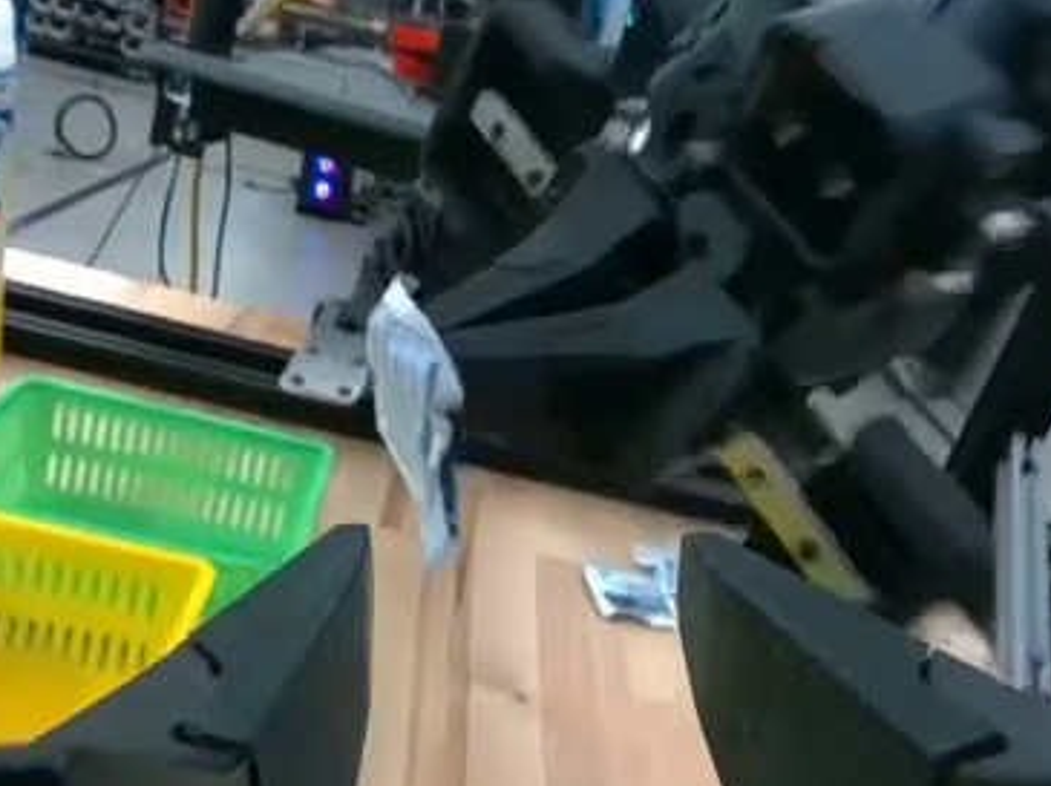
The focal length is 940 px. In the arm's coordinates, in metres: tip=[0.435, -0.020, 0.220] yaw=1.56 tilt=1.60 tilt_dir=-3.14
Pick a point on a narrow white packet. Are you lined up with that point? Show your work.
Narrow white packet: pixel (407, 358)
Going straight down, the gripper lands: below the picture
Gap right in the picture ≈ -0.020 m
Gap up in the picture ≈ 0.078 m
Picture right, in the arm's axes = (cos(yaw), sin(yaw)) = (cos(1.56), sin(1.56)) = (0.011, 1.000)
Picture up, in the arm's axes = (-sin(yaw), cos(yaw)) = (-1.000, 0.011)
Move = gap right * picture right + gap up * picture up = -0.020 * (0.011, 1.000) + 0.078 * (-1.000, 0.011) = (-0.078, -0.019) m
Goal = tip + move = (0.435, -0.020) + (-0.078, -0.019) = (0.357, -0.039) m
Distance to move = sqrt((-0.078)^2 + (-0.019)^2) = 0.080 m
Lined up (within 0.02 m)? 0.080 >= 0.02, so no
